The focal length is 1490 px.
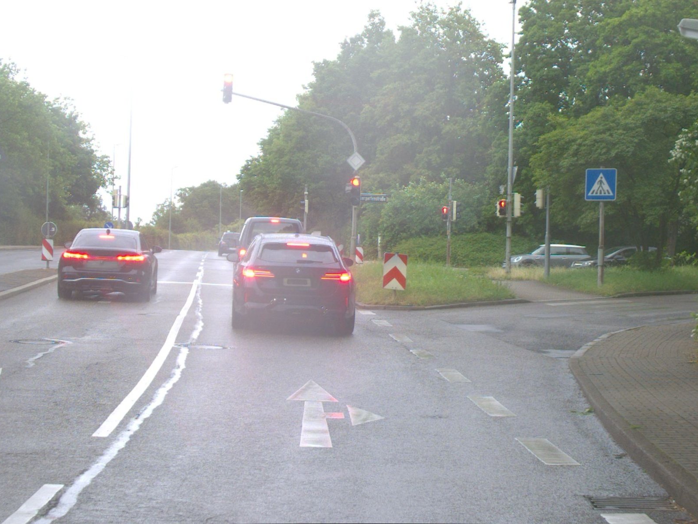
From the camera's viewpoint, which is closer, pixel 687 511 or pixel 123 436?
pixel 687 511

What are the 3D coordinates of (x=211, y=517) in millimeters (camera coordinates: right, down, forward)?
(-762, 1410, 8313)

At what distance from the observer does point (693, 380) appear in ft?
54.1

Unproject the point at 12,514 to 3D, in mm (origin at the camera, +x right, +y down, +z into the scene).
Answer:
(-1848, 1374, 8212)

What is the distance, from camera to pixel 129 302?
29008mm

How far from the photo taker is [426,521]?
8.34 meters

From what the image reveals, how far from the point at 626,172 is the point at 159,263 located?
48.7 ft

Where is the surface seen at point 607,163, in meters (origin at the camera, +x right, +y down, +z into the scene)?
(7.21, -2.73, 41.76)

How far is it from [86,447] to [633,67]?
219ft

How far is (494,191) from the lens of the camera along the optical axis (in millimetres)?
74357

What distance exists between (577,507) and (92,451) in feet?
11.8

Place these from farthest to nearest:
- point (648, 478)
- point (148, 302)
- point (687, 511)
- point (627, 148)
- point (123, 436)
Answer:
point (627, 148) > point (148, 302) > point (123, 436) > point (648, 478) > point (687, 511)

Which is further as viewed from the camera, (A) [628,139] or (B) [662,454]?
(A) [628,139]

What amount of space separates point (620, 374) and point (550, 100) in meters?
56.9

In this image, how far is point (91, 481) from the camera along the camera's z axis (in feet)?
30.6

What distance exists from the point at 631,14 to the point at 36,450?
215 ft

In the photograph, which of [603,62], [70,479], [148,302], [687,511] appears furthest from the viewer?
[603,62]

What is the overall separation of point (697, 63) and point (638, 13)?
207 inches

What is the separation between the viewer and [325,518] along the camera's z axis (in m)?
8.42

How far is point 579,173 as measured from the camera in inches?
1724

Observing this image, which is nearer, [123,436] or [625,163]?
[123,436]

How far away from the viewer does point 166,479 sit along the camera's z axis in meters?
9.48

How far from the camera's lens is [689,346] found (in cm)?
2208
